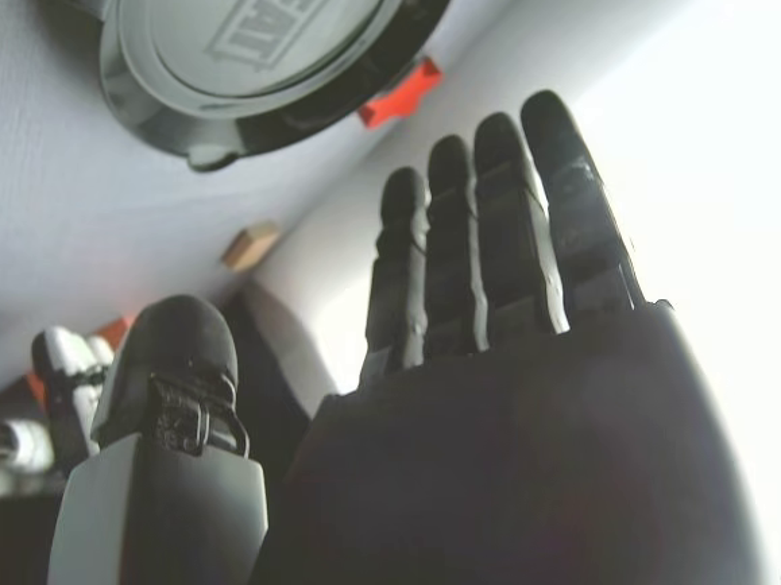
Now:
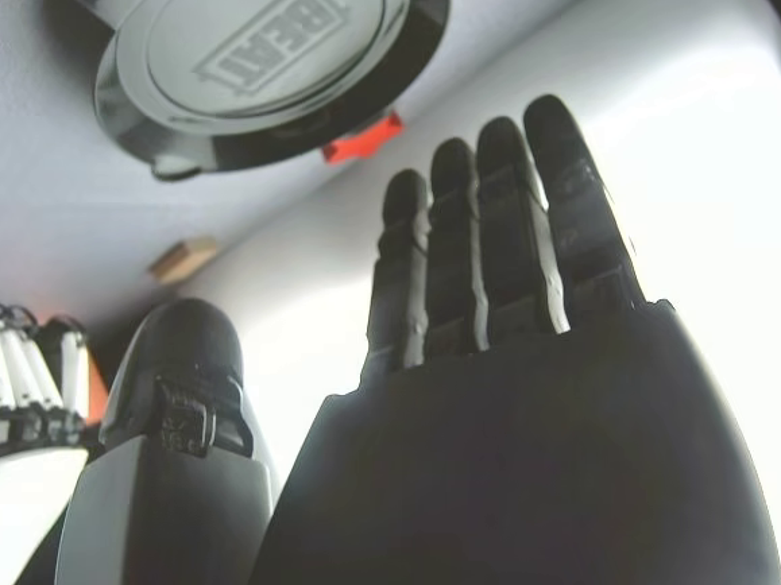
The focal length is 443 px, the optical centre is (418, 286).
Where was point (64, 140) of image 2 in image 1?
[101, 146]
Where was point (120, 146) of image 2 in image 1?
[148, 142]
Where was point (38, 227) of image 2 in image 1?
[105, 232]
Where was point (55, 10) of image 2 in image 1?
[51, 12]
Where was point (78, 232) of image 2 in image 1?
[143, 233]
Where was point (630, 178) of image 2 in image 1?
[712, 91]
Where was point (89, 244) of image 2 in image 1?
[157, 243]
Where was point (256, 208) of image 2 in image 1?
[307, 186]
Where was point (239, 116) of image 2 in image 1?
[265, 93]
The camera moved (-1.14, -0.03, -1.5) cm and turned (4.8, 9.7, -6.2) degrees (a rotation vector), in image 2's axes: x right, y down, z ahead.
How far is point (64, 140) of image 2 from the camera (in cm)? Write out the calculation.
Match in image 1: (101, 146)
Lens distortion: small
Corrected for the turn = (101, 146) rotated by (-4.8, -9.7, 6.2) degrees = (1, 127)
Disparity in x = 1 - 64 = -63 px
Pixels from centre = 1 - 418 = -417 px
Depth = (focal length * move right - pixels from centre * move ahead) / disparity = (443 * (-1.14) - (-417) * (-1.5)) / (-63) = (-505.02 - 625.5) / (-63) = -1130.52 / (-63) = 17.9 cm
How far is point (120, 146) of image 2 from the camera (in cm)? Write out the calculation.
Match in image 1: (148, 142)
Lens distortion: small
Corrected for the turn = (148, 142) rotated by (-4.8, -9.7, 6.2) degrees = (60, 132)
Disparity in x = 60 - 120 = -60 px
Pixels from centre = 60 - 418 = -358 px
Depth = (focal length * move right - pixels from centre * move ahead) / disparity = (443 * (-1.14) - (-358) * (-1.5)) / (-60) = (-505.02 - 537) / (-60) = -1042.02 / (-60) = 17.4 cm
